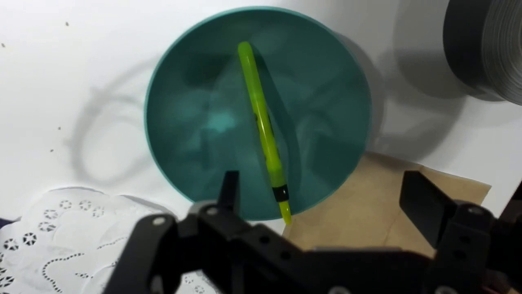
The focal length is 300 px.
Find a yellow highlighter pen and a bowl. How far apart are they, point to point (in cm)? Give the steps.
Yellow highlighter pen: at (274, 166), depth ≈ 25.8 cm
Bowl: at (200, 117), depth ≈ 27.2 cm
Difference in the image plane ≈ 8.0 cm
Depth difference = 27.2 − 25.8 = 1.4 cm
Total distance = √(difference in the image plane² + depth difference²) = √(8.0² + 1.4²) = 8.1 cm
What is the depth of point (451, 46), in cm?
26.7
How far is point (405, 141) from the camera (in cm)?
32.0
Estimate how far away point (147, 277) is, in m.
0.08
